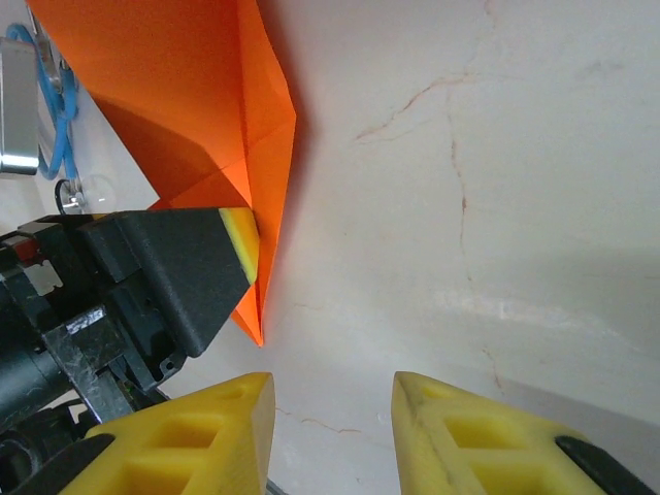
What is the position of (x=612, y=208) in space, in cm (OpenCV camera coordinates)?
(6.6, -0.9, 9.3)

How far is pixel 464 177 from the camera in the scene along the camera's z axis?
4.57 inches

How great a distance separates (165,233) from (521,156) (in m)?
0.115

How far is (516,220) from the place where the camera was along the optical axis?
0.109 meters

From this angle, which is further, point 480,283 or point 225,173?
point 225,173

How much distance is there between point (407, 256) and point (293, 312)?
80mm

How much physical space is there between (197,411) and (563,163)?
0.320 feet

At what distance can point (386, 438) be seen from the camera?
0.176 metres

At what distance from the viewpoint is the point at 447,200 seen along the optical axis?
122 mm

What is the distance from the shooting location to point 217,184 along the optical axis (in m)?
0.184

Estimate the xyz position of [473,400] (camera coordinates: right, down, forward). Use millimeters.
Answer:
(28, 29, 76)

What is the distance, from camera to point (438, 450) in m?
0.061

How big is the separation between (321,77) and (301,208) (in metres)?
0.053

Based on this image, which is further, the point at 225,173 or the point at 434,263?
the point at 225,173

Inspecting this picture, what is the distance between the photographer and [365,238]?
0.494 ft

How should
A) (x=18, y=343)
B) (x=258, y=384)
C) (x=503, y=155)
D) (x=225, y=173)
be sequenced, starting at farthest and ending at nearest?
(x=225, y=173) → (x=18, y=343) → (x=503, y=155) → (x=258, y=384)

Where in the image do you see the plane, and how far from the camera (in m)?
(206, 113), 0.169 m

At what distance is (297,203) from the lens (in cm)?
17.3
